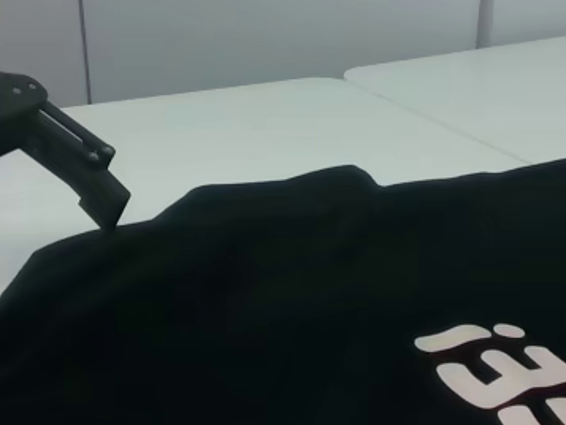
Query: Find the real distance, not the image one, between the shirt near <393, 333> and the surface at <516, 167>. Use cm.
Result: 25.0 centimetres.
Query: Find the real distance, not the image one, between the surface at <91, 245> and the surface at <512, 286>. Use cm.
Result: 21.7 centimetres.
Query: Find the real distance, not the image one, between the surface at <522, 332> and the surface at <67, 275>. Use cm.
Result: 21.9 centimetres.
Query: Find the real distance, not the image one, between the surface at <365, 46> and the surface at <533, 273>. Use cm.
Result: 52.3 centimetres.
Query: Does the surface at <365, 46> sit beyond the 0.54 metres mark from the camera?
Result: Yes.
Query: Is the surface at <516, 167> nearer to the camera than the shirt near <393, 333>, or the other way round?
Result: The shirt near <393, 333>.
